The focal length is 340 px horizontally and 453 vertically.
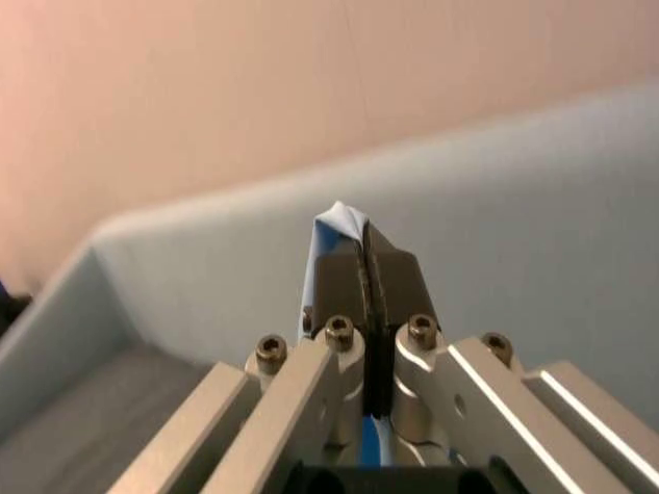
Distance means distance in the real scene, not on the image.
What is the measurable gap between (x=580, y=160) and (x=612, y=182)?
35 millimetres

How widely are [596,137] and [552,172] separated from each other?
0.154 feet

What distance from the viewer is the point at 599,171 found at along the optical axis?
1.162ft

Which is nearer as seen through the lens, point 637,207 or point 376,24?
point 637,207

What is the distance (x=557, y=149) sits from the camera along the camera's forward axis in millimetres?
387

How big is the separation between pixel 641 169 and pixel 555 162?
0.241 feet

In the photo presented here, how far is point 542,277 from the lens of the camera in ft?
1.340

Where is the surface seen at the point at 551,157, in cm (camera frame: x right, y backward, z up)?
(25.6, -38.9, 7.7)

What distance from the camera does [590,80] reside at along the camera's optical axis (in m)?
0.440

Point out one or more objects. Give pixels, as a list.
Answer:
- blue garment (337, 222)

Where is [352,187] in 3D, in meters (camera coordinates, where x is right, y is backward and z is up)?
(0.036, -0.537, 0.071)

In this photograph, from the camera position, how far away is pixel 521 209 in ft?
1.333

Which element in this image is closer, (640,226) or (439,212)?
(640,226)

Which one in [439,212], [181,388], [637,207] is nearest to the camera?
[637,207]

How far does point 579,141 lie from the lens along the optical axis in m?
0.373

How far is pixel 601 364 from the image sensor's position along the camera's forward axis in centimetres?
40.1

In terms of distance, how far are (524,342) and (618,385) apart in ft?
0.331

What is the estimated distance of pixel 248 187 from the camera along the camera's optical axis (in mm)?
724
